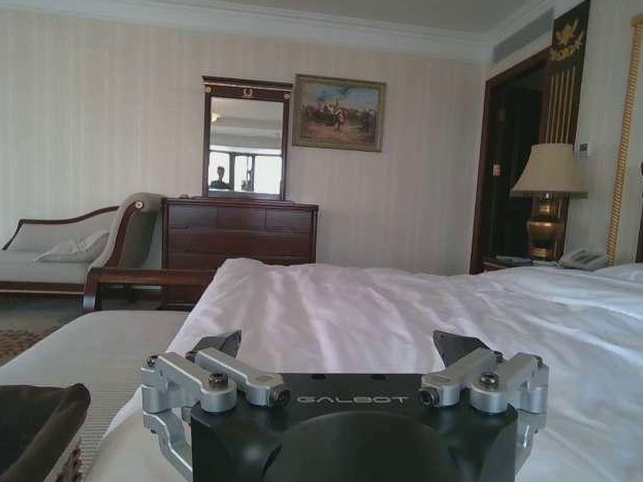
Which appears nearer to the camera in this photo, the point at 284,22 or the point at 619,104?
the point at 619,104

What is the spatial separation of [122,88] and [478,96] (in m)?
3.10

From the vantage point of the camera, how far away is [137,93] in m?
3.29

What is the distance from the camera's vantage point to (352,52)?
3.54 meters

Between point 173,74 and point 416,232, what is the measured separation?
249.7 cm

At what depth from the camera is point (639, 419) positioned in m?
0.52

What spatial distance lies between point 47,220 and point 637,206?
403.3cm

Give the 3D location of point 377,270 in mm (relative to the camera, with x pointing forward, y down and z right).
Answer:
(1608, 120, 221)

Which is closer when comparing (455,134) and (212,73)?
(212,73)

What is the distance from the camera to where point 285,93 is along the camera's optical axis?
3436mm

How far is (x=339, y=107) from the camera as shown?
3.56m

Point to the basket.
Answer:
[40, 429]

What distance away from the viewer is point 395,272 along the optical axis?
1.57 m

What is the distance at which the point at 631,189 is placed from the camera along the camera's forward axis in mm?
2203

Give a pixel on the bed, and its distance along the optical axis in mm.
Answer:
(407, 316), 910 mm

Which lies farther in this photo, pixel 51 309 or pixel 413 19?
pixel 413 19

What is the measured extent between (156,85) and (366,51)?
180.7 centimetres

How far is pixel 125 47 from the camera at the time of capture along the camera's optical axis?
325.3 cm

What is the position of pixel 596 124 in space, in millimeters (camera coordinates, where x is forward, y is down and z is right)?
(2458, -708, 1666)
